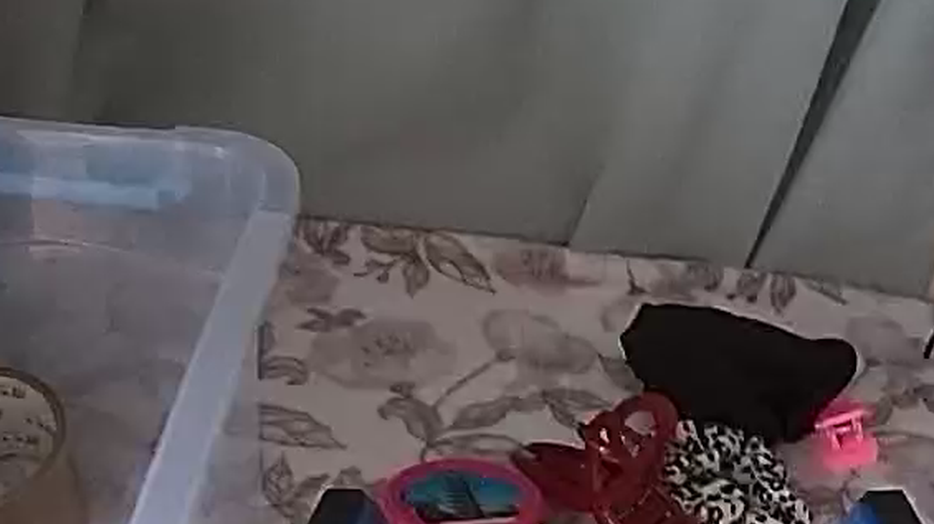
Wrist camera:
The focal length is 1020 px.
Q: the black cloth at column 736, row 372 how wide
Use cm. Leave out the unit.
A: 5.3
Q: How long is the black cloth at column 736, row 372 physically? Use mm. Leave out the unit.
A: 108
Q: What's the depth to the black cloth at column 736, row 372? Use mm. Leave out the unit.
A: 488
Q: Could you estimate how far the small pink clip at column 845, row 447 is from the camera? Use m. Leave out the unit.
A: 0.487
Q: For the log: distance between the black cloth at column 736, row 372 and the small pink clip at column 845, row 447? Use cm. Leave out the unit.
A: 6.7
